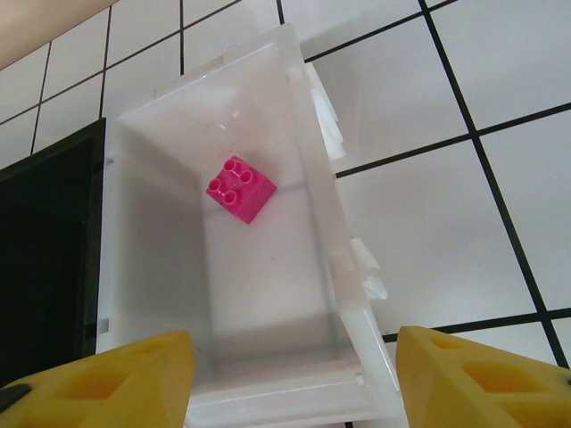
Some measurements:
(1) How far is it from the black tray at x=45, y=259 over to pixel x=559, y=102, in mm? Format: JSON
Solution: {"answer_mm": 352}
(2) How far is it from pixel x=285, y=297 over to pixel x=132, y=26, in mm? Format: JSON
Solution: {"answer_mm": 340}
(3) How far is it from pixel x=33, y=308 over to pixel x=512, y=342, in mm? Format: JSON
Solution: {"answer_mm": 300}
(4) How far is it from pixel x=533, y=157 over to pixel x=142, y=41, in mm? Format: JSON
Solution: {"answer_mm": 358}
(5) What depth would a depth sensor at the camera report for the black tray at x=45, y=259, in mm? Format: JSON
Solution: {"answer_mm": 267}
